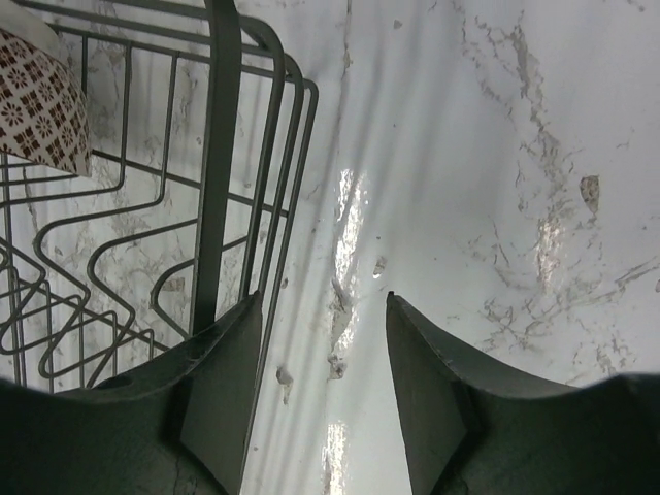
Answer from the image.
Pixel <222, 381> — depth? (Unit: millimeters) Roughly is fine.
Depth: 93 mm.

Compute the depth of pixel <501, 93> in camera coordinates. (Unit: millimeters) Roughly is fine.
169 mm or so.

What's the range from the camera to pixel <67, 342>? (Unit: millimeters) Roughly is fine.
Around 322 mm.

